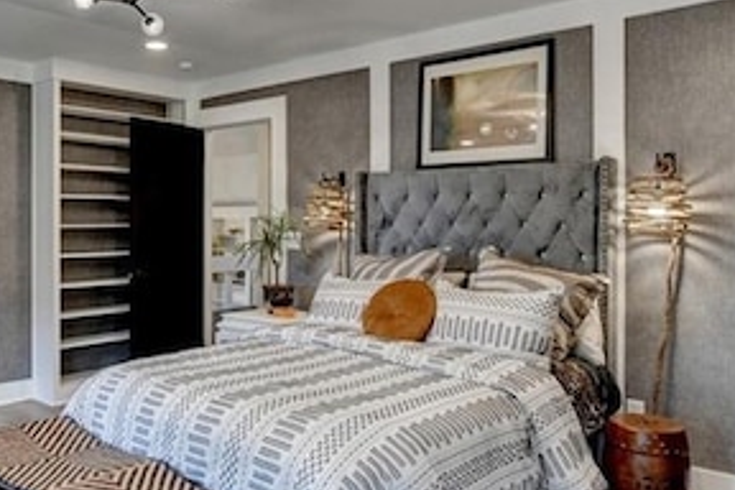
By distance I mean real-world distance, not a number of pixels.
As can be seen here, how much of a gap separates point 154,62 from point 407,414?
3673 millimetres

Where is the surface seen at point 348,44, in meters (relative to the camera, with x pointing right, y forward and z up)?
(-0.14, 4.55, 1.32)

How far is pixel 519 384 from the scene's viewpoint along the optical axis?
280cm

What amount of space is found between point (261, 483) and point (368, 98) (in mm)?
2960

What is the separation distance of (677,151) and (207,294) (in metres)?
3.76

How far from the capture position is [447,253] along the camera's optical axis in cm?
402

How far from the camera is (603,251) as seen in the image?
11.8 feet

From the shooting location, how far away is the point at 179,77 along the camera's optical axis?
551cm

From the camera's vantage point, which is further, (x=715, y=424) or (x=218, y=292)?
(x=218, y=292)

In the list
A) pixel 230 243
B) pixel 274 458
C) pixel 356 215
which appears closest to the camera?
pixel 274 458

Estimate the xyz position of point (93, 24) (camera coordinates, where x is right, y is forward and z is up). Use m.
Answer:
(-1.62, 3.95, 1.30)

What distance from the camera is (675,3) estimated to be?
341 centimetres

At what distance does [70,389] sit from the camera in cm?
508

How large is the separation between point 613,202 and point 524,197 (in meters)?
0.44

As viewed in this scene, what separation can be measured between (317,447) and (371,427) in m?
0.20

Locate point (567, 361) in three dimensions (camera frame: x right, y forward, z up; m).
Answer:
(0.88, 3.27, -0.51)

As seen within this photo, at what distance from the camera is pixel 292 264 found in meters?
5.01

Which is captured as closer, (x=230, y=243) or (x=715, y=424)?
(x=715, y=424)

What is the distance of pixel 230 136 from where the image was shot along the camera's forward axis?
7.11m

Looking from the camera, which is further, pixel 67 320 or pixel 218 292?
pixel 218 292

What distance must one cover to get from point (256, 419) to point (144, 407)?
539 millimetres

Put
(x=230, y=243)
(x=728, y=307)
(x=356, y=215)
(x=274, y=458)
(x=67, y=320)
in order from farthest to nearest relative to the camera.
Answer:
1. (x=230, y=243)
2. (x=67, y=320)
3. (x=356, y=215)
4. (x=728, y=307)
5. (x=274, y=458)

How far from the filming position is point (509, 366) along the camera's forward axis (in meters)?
2.91
